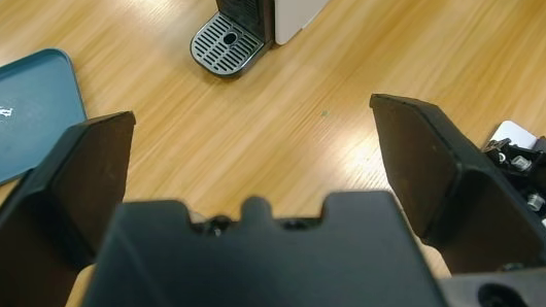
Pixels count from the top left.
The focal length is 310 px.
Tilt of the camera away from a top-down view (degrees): 14 deg
